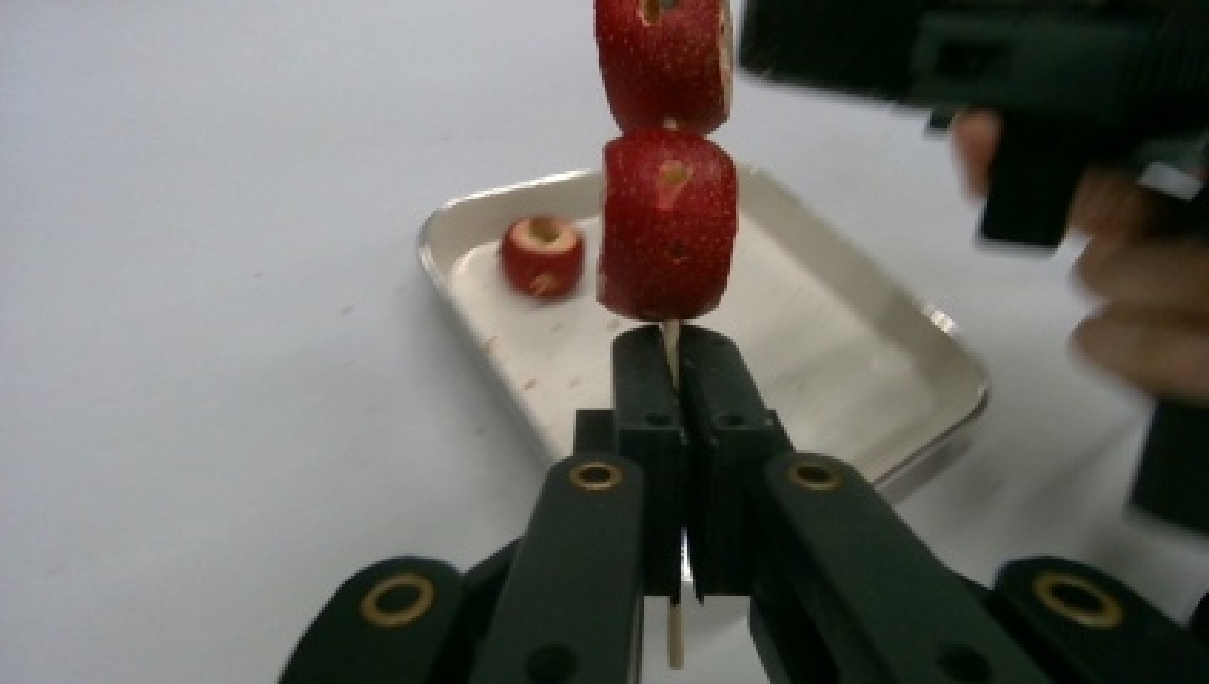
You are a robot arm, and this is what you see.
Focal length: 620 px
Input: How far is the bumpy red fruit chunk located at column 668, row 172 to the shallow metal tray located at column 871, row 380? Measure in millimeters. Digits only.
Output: 161
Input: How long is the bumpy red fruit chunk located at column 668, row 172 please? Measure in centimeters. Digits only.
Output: 2.6
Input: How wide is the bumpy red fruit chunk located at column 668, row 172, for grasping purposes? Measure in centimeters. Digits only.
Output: 1.7
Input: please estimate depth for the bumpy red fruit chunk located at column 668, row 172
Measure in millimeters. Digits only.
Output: 78
